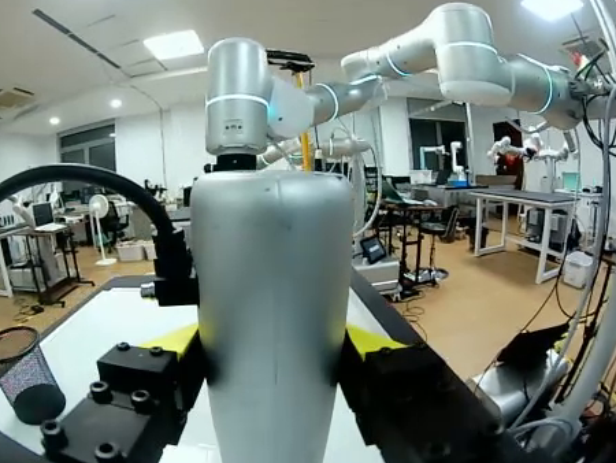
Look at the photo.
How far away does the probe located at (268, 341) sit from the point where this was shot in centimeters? 8.4
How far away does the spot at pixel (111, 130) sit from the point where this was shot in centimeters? 455.8
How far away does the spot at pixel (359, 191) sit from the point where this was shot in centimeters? 230.3
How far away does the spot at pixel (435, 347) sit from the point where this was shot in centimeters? 151.3
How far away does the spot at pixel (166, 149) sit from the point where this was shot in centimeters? 475.2
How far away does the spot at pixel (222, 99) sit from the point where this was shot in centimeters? 37.5
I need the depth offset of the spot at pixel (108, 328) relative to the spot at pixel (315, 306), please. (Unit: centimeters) 32.7
